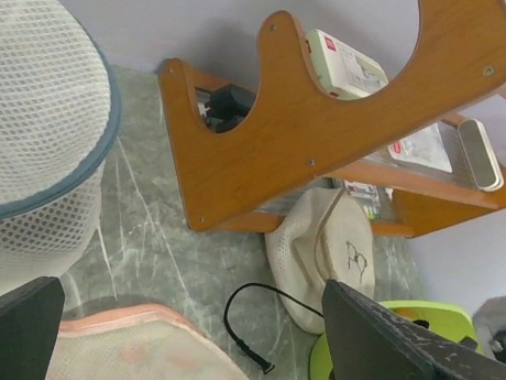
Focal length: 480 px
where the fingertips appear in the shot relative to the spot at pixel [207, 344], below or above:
above
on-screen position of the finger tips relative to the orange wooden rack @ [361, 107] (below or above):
below
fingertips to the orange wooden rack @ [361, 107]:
24.8 cm
